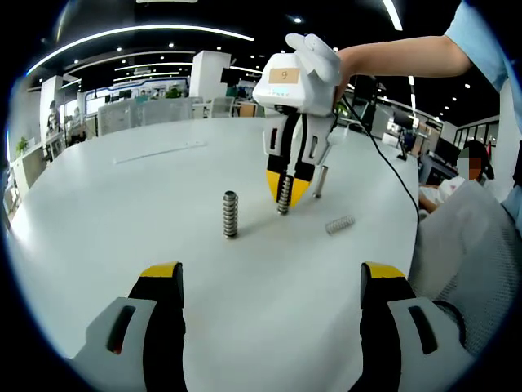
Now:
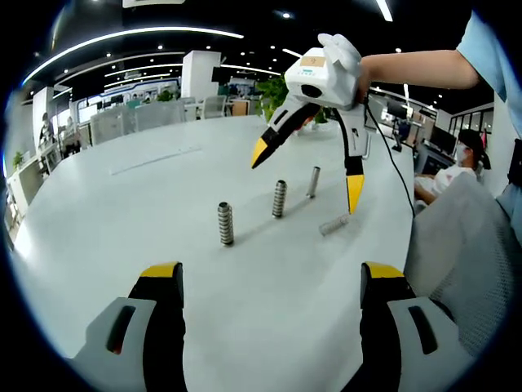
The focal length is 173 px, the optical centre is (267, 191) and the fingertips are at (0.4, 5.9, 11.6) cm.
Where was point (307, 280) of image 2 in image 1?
[312, 278]
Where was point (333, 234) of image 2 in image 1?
[339, 233]
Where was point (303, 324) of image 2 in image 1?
[305, 324]
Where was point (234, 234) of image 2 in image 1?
[238, 227]
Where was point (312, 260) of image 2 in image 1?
[316, 258]
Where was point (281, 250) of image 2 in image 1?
[285, 246]
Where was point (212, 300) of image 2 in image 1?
[212, 294]
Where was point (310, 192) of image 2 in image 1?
[316, 191]
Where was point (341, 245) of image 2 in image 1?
[346, 244]
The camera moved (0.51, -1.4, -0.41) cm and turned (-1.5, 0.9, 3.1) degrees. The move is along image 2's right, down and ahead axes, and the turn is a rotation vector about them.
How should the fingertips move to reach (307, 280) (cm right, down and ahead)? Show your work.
Match in image 1: (312, 278)
Lens distortion: too large to triangulate
Depth by eye ≈ 16.7 cm
Right of the camera ≈ 4.4 cm
Down from the camera ≈ 9.7 cm
From the fingertips = (right, down, depth) - fingertips = (4.4, 9.7, 16.7) - (0.4, 5.9, 11.6) = (4.0, 3.8, 5.1) cm
Would closing now pinch that exact spot? no
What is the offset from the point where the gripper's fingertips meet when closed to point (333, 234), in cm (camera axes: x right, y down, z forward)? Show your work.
Match in image 1: (339, 233)
Lens distortion: small
Corrected for the turn = (339, 233) rotated by (1.5, -0.9, -3.1) degrees = (337, 224)
Disparity in y = 224 - 234 = -10 px
Pixels from centre = 224 - 191 = 33 px
Depth = (focal length * move down - pixels from centre * move ahead) / disparity = (173 * (-1.4) - 33 * (-0.41)) / (-10) = (-242.2 - (-13.53)) / (-10) = -228.67 / (-10) = 22.9 cm
Right of the camera ≈ 9.4 cm
Down from the camera ≈ 6.1 cm
From the fingertips = (right, down, depth) - fingertips = (9.4, 6.1, 22.9) - (0.4, 5.9, 11.6) = (9.0, 0.2, 11.3) cm
Would closing now pinch that exact spot? no
